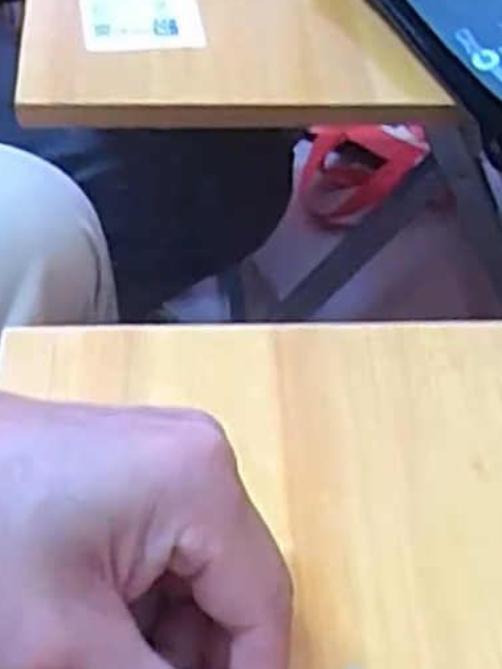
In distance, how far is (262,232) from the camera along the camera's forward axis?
1.942 feet

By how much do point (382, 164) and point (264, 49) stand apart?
0.612 meters

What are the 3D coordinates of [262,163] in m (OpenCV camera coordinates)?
(0.008, -0.107, 0.559)

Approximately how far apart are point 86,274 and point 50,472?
0.606 feet

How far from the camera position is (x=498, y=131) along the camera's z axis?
0.429 meters

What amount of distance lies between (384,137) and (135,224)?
662mm

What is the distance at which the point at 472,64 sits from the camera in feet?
1.387

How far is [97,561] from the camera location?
214 millimetres

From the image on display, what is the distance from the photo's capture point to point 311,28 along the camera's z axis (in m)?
0.534

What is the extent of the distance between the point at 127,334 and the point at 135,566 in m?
0.135

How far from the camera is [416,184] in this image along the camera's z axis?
0.736m

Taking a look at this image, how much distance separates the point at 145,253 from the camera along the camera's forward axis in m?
0.585

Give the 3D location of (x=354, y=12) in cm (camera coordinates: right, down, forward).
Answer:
(6.0, -18.6, 50.9)

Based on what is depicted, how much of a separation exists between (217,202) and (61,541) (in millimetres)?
384

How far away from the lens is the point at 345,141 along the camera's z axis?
114.0cm

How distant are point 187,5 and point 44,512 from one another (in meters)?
0.338

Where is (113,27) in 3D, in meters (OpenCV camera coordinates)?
(-0.070, -0.159, 0.465)

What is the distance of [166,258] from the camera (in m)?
0.591
